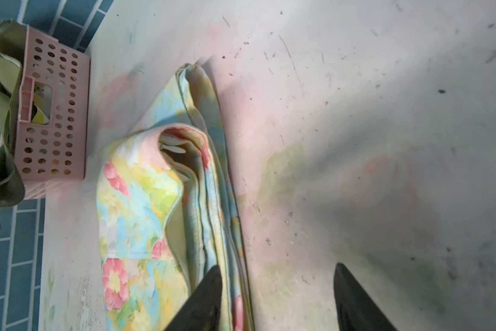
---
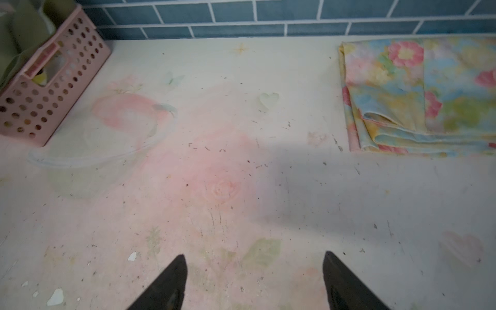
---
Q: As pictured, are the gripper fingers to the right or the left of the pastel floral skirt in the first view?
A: right
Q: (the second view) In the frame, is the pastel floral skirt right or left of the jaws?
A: right
